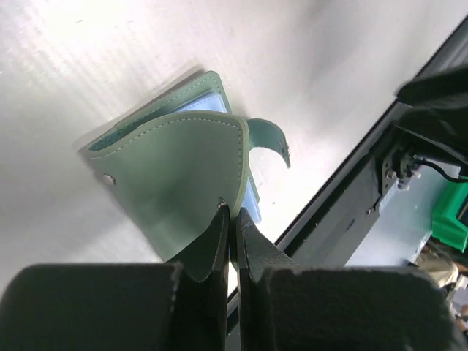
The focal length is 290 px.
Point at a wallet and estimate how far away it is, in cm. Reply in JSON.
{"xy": [172, 161], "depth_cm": 14.5}
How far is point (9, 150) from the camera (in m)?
0.11
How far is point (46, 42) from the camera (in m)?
0.11
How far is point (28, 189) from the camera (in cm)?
11.8
